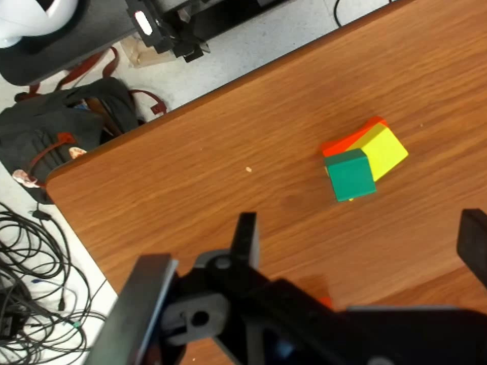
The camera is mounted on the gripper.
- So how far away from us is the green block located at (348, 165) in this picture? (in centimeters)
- I'd estimate 25.8 centimeters.
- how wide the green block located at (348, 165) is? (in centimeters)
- I'd put it at 2.8 centimeters.
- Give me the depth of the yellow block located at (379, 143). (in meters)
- Looks like 0.286 meters.
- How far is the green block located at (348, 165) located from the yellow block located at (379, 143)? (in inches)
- 1.7 inches
